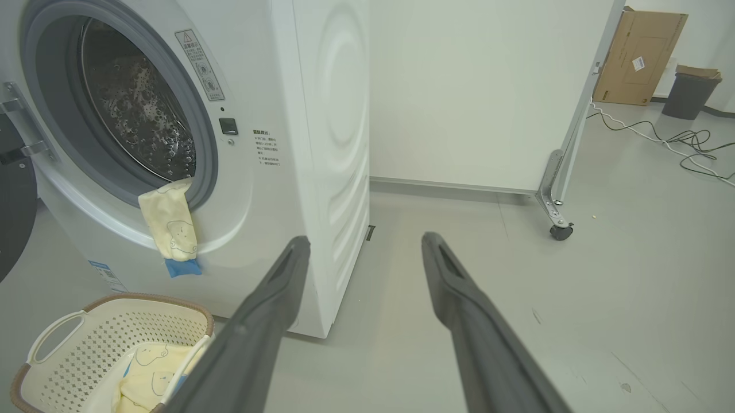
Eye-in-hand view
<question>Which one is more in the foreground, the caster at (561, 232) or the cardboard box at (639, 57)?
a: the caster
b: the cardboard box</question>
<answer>a: the caster</answer>
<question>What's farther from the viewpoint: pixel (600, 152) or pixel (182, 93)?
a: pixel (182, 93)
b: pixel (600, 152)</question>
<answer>b: pixel (600, 152)</answer>
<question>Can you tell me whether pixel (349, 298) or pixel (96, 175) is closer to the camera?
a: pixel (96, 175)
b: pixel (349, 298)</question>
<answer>a: pixel (96, 175)</answer>
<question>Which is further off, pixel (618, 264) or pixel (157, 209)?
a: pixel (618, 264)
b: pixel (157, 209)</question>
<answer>a: pixel (618, 264)</answer>
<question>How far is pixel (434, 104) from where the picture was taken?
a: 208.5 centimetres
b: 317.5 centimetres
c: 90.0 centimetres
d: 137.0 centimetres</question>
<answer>c: 90.0 centimetres</answer>
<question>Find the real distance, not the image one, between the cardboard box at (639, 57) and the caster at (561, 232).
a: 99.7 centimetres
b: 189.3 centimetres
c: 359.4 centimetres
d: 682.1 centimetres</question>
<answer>b: 189.3 centimetres</answer>
